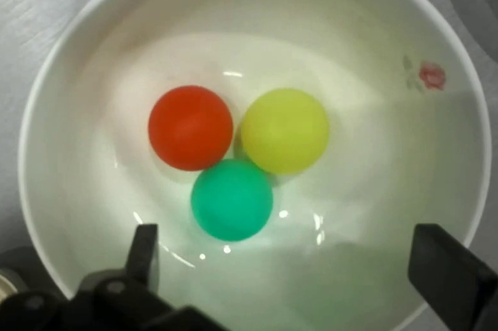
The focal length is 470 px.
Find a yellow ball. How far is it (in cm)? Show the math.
Location: (285, 131)
Edge pixels: (239, 131), (329, 131)
Size in pixels = 329 - 239 = 90 px
Actual size: about 4.1 cm
Distance from the camera = focal length * actual size / size in pixels = 470 * 4.1 / 90 = 21.4 cm
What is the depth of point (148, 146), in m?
0.24
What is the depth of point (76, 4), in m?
0.24
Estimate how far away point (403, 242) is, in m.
0.21
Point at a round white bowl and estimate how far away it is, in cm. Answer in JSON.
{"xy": [426, 171], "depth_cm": 19.8}
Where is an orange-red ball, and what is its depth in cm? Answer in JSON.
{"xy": [190, 127], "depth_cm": 20.9}
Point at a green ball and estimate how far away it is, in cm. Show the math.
Location: (231, 200)
Edge pixels: (190, 200), (273, 200)
Size in pixels = 273 - 190 = 83 px
Actual size: about 3.9 cm
Distance from the camera = focal length * actual size / size in pixels = 470 * 3.9 / 83 = 22.1 cm
